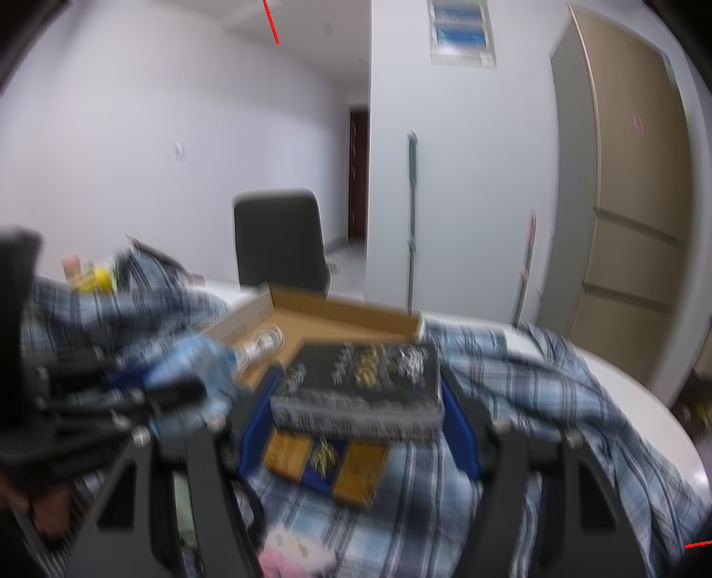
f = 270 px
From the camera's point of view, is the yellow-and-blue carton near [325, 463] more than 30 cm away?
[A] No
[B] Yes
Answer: A
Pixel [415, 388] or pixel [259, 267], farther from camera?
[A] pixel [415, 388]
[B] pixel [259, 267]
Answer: B
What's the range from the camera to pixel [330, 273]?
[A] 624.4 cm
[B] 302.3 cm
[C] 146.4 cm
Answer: B
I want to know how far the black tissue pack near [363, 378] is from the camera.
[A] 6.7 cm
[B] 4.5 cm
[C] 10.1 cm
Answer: C
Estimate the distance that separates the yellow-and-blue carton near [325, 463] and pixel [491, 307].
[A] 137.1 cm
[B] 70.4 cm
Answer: A
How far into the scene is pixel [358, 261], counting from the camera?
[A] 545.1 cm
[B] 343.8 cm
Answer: B
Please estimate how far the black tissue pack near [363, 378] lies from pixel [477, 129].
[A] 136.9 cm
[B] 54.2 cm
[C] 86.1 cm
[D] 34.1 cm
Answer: A
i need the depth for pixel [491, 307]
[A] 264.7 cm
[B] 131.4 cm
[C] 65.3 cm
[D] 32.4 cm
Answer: B
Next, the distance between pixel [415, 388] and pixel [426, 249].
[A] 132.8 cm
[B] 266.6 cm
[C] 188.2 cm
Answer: A
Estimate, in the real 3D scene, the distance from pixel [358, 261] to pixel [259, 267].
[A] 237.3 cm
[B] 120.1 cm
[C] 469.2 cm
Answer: A
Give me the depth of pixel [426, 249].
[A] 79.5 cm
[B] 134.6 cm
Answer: B
